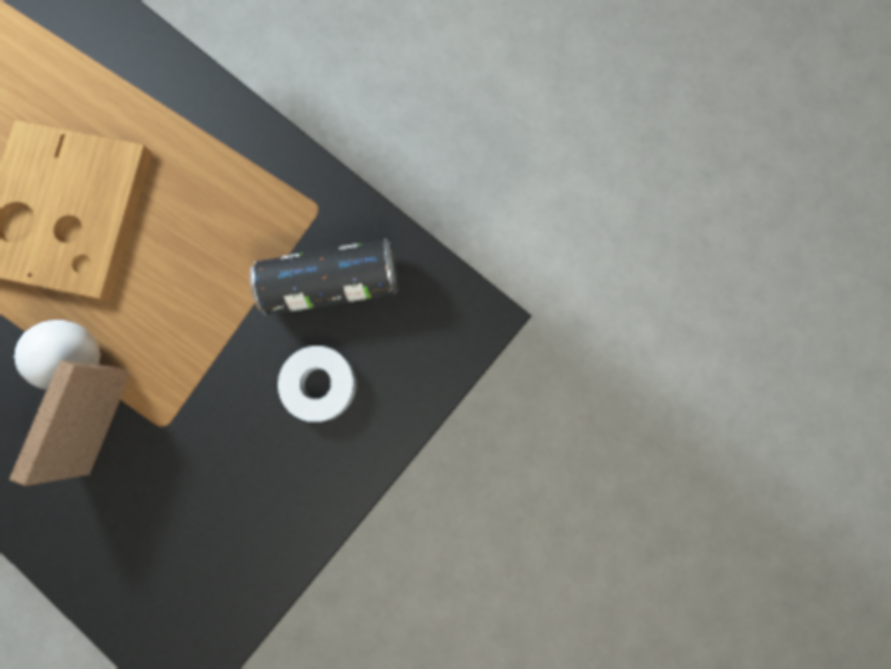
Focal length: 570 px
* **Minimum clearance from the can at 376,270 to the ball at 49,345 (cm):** 16.3
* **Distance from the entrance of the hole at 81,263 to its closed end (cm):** 0.6
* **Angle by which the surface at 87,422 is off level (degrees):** 90
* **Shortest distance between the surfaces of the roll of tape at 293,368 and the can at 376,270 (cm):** 3.7
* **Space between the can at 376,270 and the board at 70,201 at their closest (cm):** 15.1
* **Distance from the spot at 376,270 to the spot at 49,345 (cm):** 30.2
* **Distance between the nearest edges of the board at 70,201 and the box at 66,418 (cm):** 6.9
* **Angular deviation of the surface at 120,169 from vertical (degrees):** 90
